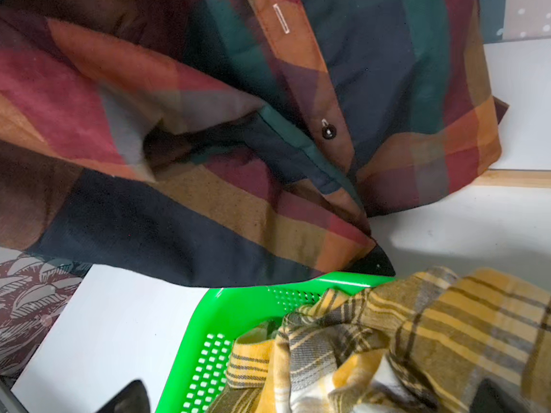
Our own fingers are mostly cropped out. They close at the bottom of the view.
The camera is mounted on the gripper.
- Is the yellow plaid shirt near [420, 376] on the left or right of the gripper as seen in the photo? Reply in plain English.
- To grasp the yellow plaid shirt near [420, 376], the jaws have to slide right.
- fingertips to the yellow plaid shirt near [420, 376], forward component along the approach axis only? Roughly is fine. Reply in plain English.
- The along-axis distance from the fingertips to the yellow plaid shirt near [420, 376] works out to 70 mm.
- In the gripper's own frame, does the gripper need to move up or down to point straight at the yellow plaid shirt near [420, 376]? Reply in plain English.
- To aim directly at the yellow plaid shirt near [420, 376], the end effector must shift, in its own frame, down.
